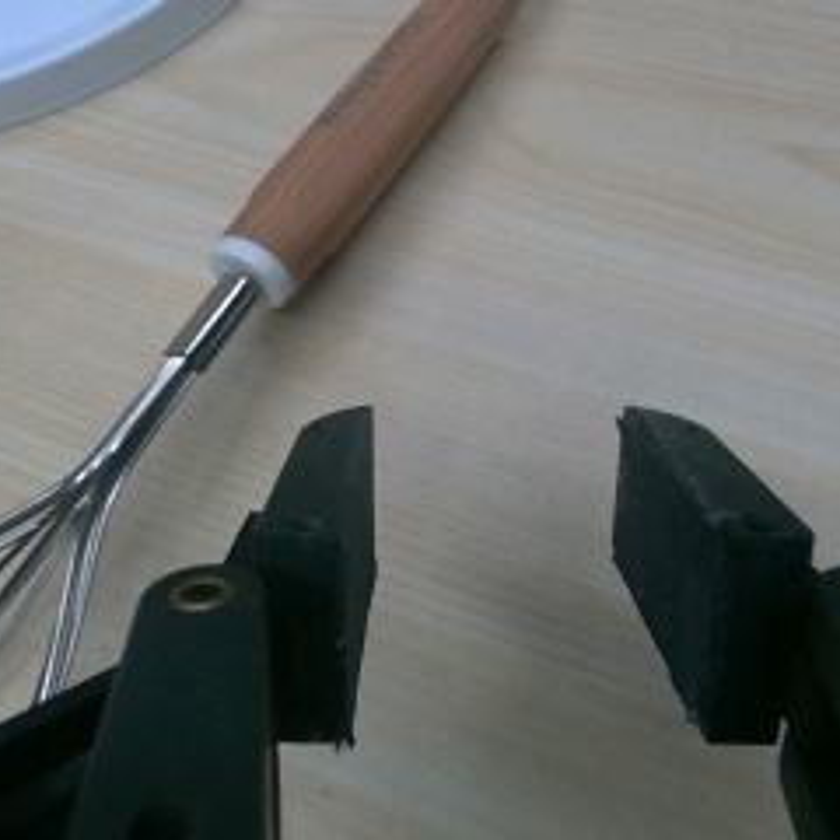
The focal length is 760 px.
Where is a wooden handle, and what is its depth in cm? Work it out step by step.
Position in the image: (334, 173)
Opposite edges: (326, 105), (400, 164)
Size in the image = sqrt((400 - 326)^2 + (164 - 105)^2) = 95 px
True size: about 1.9 cm
Depth = focal length * true size / size in the image = 760 * 1.9 / 95 = 15.2 cm
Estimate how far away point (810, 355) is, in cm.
14.3
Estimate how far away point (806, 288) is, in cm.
14.9
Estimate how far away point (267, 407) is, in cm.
15.4
